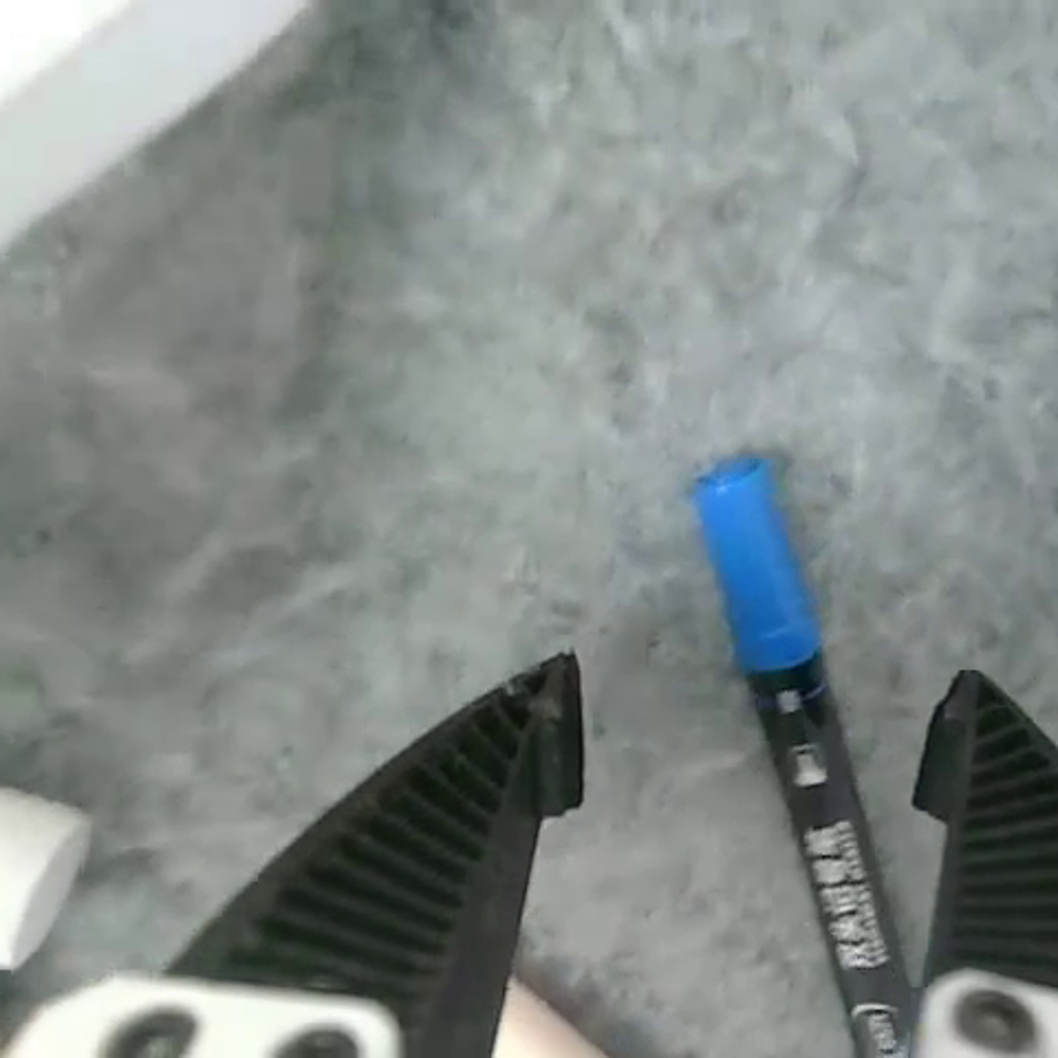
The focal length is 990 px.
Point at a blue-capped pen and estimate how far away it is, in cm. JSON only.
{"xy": [754, 554], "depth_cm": 12.7}
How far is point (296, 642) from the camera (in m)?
0.131
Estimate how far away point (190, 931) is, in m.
0.143
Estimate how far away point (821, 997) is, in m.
0.154
